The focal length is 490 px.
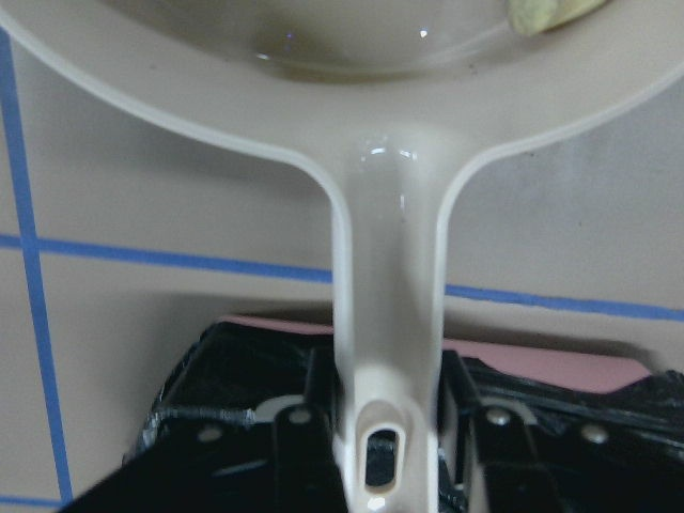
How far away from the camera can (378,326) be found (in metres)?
0.15

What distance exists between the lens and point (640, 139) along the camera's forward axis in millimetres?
285

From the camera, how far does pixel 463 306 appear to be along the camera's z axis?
31.7 cm

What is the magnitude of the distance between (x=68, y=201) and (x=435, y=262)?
0.780 ft

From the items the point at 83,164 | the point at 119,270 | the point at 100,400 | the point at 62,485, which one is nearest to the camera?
the point at 83,164

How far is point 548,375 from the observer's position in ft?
1.01

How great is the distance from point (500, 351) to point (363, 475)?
20.1cm

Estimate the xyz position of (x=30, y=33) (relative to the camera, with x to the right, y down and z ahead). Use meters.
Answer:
(-0.073, -0.051, 0.114)

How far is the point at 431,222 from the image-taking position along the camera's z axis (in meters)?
0.14

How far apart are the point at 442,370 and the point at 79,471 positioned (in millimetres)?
338

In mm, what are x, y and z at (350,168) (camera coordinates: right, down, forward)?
(1, -25, 141)

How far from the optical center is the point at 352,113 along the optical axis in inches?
5.90

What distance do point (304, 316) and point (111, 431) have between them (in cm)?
16.4

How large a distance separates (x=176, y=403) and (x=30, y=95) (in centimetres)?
18.3

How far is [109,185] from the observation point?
0.929ft

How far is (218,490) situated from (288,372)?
0.18 metres

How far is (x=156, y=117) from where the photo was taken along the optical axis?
0.12m

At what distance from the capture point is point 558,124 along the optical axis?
5.36 inches

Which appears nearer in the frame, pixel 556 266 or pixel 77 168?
pixel 77 168

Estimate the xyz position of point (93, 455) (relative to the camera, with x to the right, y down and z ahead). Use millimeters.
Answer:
(-182, 144, 354)

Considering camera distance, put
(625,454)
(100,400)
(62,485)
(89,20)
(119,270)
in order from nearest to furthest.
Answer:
(625,454), (89,20), (119,270), (100,400), (62,485)

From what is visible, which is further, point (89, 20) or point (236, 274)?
point (236, 274)

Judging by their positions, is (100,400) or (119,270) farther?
(100,400)
